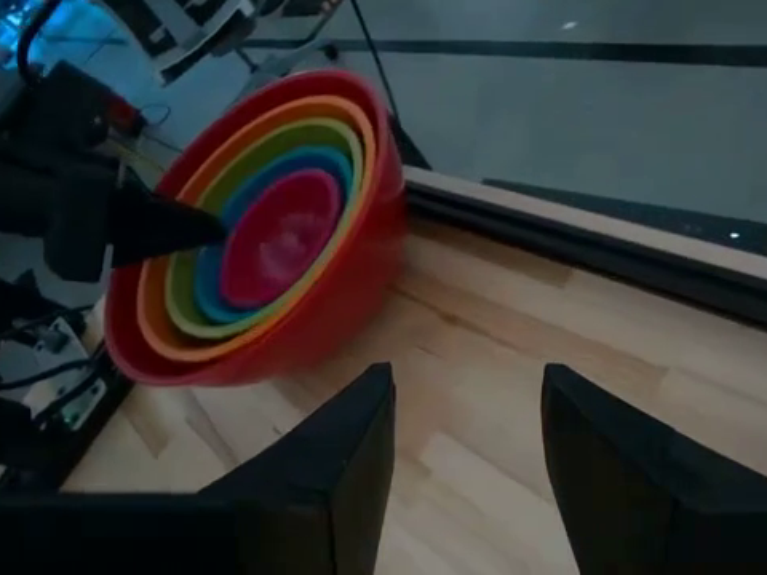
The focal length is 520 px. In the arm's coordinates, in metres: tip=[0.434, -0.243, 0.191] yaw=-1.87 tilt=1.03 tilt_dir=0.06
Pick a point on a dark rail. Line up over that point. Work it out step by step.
Dark rail: pixel (654, 262)
Where the gripper would land: (645, 514)
Offset right in the image ≈ 0.036 m
Offset up in the image ≈ 0.128 m
Image right, in the arm's axes = (cos(yaw), sin(yaw)) = (cos(-1.87), sin(-1.87)) = (-0.295, -0.956)
Image up, in the arm's axes = (-sin(yaw), cos(yaw)) = (0.956, -0.295)
Move = offset right × image right + offset up × image up = 0.036 × (-0.295, -0.956) + 0.128 × (0.956, -0.295) = (0.112, -0.072) m
Goal = tip + move = (0.434, -0.243) + (0.112, -0.072) = (0.546, -0.315) m
Length of the move = √(0.112² + (-0.072)²) = 0.133 m
Lined up to begin with (within 0.02 m)? 0.133 ≥ 0.02, so no
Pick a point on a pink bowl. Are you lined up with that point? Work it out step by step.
Pink bowl: pixel (278, 232)
Where the gripper would land: (645, 514)
Offset right in the image ≈ -0.228 m
Offset up in the image ≈ 0.228 m
Image right, in the arm's axes = (cos(yaw), sin(yaw)) = (cos(-1.87), sin(-1.87)) = (-0.295, -0.956)
Image up, in the arm's axes = (-sin(yaw), cos(yaw)) = (0.956, -0.295)
Move = offset right × image right + offset up × image up = -0.228 × (-0.295, -0.956) + 0.228 × (0.956, -0.295) = (0.285, 0.151) m
Goal = tip + move = (0.434, -0.243) + (0.285, 0.151) = (0.719, -0.092) m
Length of the move = √(0.285² + 0.151²) = 0.323 m
Lined up (within 0.02 m)? 0.323 ≥ 0.02, so no
